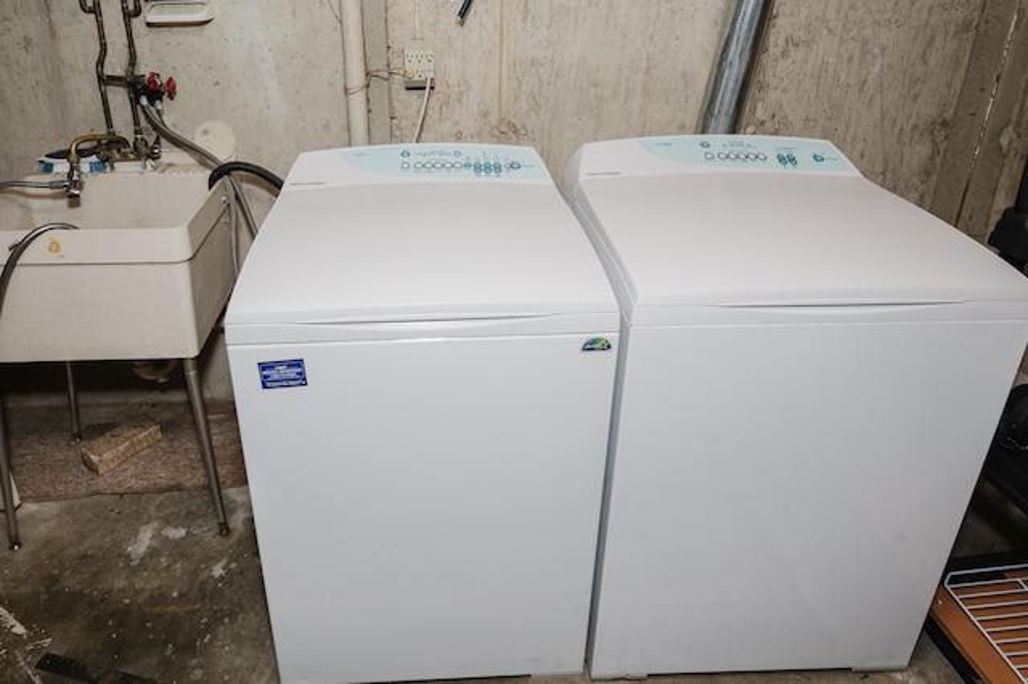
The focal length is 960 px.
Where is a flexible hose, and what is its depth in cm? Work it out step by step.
Location: (201, 154)
Endpoints: (140, 100), (256, 235)
Span in the image = √((256 − 140)² + (235 − 100)²) = 178 px
Real span ≈ 43.9 cm
Distance = focal length × real span ÷ span in the image = 960 × 43.9 ÷ 178 = 236.8 cm
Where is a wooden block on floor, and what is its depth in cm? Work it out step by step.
Location: (119, 445)
Endpoints: (82, 461), (158, 424)
Span in the image = √((158 − 82)² + (461 − 424)²) = 85 px
Real span ≈ 22.5 cm
Distance = focal length × real span ÷ span in the image = 960 × 22.5 ÷ 85 = 254.1 cm
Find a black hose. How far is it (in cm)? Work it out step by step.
Location: (243, 169)
Endpoints: (211, 172), (281, 180)
Span in the image = √((281 − 211)² + (180 − 172)²) = 70 px
Real span ≈ 17.1 cm
Distance = focal length × real span ÷ span in the image = 960 × 17.1 ÷ 70 = 234.5 cm
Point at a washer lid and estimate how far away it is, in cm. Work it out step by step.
Location: (420, 256)
Endpoints: (249, 256), (596, 259)
Span in the image = √((596 − 249)² + (259 − 256)²) = 347 px
Real span ≈ 62.2 cm
Distance = focal length × real span ÷ span in the image = 960 × 62.2 ÷ 347 = 172.1 cm
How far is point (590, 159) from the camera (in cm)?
213.0
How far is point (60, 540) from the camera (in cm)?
231.5
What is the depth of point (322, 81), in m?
2.411
